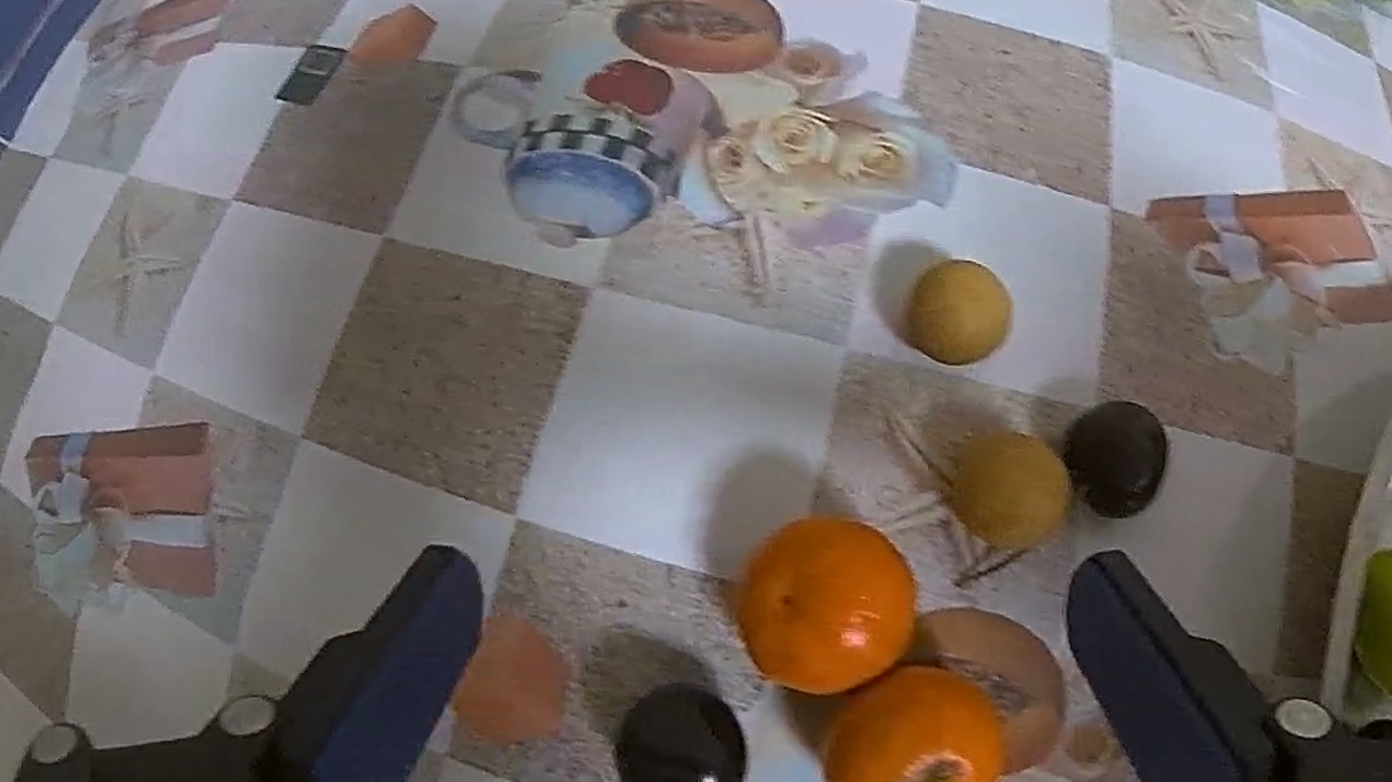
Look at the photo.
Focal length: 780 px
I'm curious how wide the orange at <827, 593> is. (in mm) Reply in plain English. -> The real width of the orange at <827, 593> is roughly 35mm.
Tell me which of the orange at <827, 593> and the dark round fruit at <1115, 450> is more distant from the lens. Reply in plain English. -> Seen from the camera, of the orange at <827, 593> and the dark round fruit at <1115, 450> the further one is the dark round fruit.
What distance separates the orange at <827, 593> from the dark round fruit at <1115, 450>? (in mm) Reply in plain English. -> Measured in 3D, the distance from the orange at <827, 593> to the dark round fruit at <1115, 450> is 76mm.
